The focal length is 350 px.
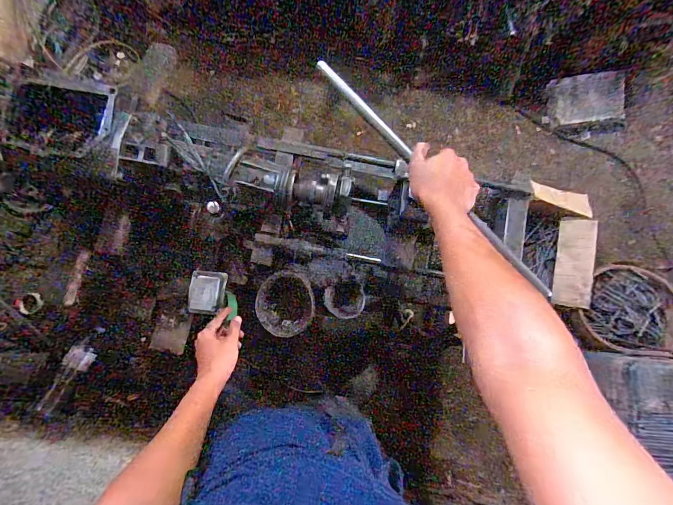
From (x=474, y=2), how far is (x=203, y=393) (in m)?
1.526

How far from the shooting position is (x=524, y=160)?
1.480 m

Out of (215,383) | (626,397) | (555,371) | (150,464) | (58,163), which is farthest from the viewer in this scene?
(626,397)

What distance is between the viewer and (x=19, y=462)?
92.6 centimetres

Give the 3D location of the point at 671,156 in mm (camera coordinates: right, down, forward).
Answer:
(1373, -392, 1454)

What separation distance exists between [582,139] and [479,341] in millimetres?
1561

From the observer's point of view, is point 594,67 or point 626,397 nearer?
point 626,397

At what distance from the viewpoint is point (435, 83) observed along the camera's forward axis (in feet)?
4.678

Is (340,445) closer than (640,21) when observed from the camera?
Yes

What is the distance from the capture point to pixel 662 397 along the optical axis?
3.120 feet

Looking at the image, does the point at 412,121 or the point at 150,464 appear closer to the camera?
the point at 150,464

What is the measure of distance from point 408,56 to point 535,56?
486 mm

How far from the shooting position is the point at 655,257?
1.384 m

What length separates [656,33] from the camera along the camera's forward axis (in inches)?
50.66

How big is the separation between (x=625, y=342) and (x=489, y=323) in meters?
1.174

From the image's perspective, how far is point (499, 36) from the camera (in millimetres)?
1347

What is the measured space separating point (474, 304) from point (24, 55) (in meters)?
1.834

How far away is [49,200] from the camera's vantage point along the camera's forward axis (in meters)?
0.716

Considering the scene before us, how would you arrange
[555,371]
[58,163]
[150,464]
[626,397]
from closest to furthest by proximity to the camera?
[555,371] < [150,464] < [58,163] < [626,397]

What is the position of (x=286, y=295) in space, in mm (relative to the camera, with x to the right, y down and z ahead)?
(-99, 85, 698)

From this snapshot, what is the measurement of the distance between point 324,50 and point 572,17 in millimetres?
920

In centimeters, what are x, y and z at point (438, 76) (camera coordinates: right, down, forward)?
(40.5, -69.9, 141.5)

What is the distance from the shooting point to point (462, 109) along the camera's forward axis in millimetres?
1463
